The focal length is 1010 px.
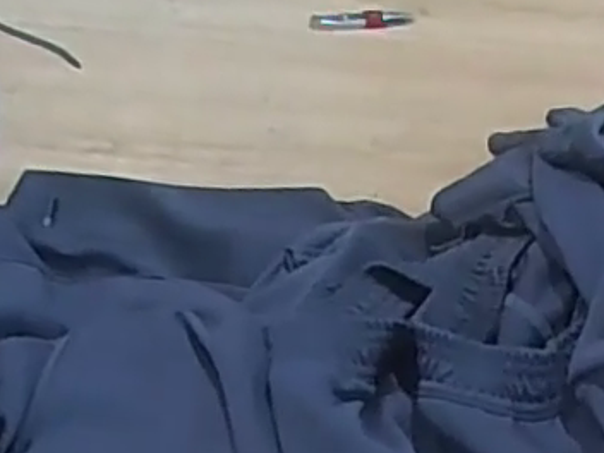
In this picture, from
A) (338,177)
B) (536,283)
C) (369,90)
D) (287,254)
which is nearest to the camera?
(536,283)

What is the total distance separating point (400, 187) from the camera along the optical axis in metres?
0.80

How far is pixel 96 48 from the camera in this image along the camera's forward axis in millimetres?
956

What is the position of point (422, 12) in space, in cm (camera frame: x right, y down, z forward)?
(12.2, -21.3, 100.5)

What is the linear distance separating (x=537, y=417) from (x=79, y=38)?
2.074 feet

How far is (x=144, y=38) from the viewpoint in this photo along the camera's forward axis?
97.2 cm

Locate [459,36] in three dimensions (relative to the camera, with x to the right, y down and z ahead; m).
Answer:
(0.152, -0.183, 0.969)

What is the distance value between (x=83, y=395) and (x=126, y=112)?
0.39 meters

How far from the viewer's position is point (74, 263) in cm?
68.8

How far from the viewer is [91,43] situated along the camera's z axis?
0.96 metres

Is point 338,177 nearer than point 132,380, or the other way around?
point 132,380

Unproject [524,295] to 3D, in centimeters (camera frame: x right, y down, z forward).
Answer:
(12.1, 3.8, 53.7)

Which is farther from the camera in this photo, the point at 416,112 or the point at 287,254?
the point at 416,112

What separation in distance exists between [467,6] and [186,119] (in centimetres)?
32.2

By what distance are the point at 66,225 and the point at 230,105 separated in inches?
8.17

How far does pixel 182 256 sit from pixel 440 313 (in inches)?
8.68

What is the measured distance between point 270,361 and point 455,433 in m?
0.11

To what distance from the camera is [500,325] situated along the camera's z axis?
0.54m

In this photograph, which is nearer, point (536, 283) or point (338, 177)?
point (536, 283)

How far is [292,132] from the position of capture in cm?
87.2

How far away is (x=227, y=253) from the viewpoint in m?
0.71

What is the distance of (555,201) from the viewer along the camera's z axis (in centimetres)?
56.5

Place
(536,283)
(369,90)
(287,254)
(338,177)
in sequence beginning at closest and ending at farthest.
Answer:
1. (536,283)
2. (287,254)
3. (338,177)
4. (369,90)
